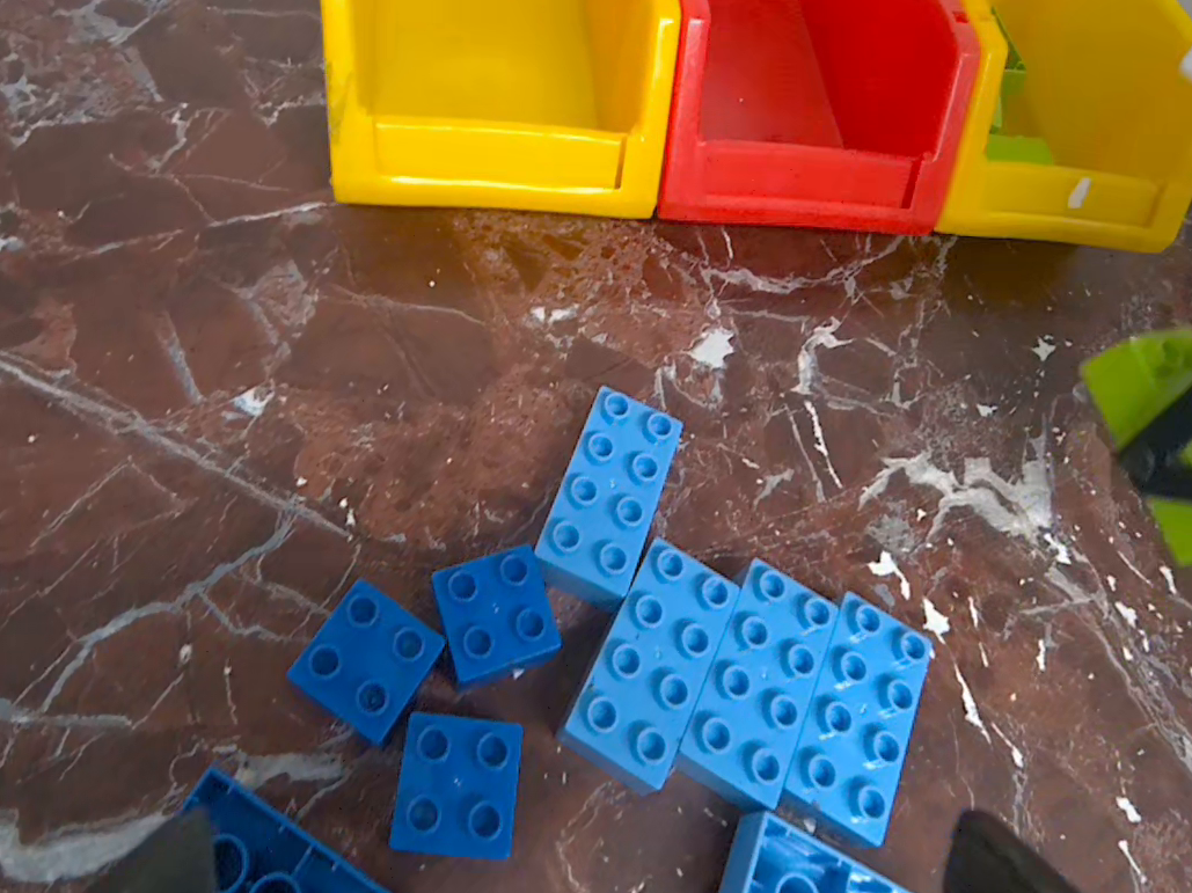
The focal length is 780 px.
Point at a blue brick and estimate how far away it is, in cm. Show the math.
Location: (623, 453)
Opposite edges: (572, 593), (645, 405)
Size in the image = √((645 − 572)² + (593 − 405)²) = 202 px
Physical size ≈ 6.6 cm
Distance from the camera = focal length × physical size ÷ size in the image = 780 × 6.6 ÷ 202 = 25.5 cm
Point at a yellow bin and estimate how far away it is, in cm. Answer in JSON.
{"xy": [501, 13], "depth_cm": 37.2}
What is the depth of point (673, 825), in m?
0.236
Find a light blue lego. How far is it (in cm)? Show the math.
Location: (623, 727)
Opposite edges: (606, 772), (703, 565)
Size in the image = √((703 − 606)² + (772 − 565)²) = 229 px
Physical size ≈ 6.6 cm
Distance from the camera = focal length × physical size ÷ size in the image = 780 × 6.6 ÷ 229 = 22.5 cm
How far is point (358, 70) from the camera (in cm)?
26.5
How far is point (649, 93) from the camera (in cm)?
28.4
